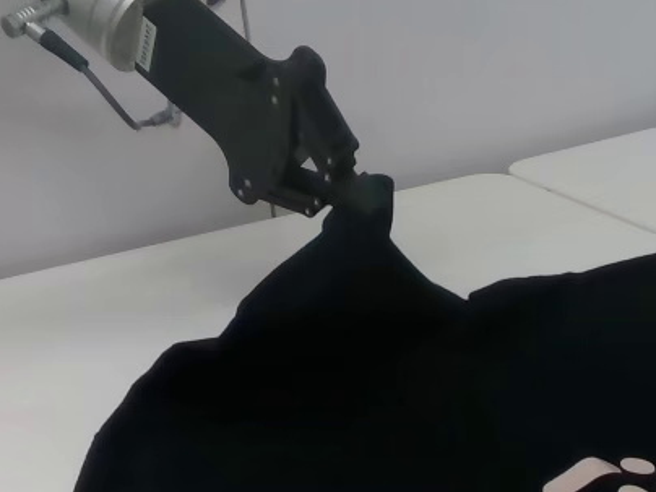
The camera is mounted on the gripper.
Operator: Could you check which is nearer to the camera, the point at (44, 405) or the point at (530, 166)?
A: the point at (44, 405)
B: the point at (530, 166)
Robot: A
Operator: Could you check which is nearer to the camera, the point at (302, 85) or the point at (159, 159)?
A: the point at (159, 159)
B: the point at (302, 85)
Robot: B
Operator: Could you check which is nearer to the camera, the pale wall at pixel (474, 2) or the point at (445, 410)?
A: the point at (445, 410)
B: the pale wall at pixel (474, 2)
Robot: A
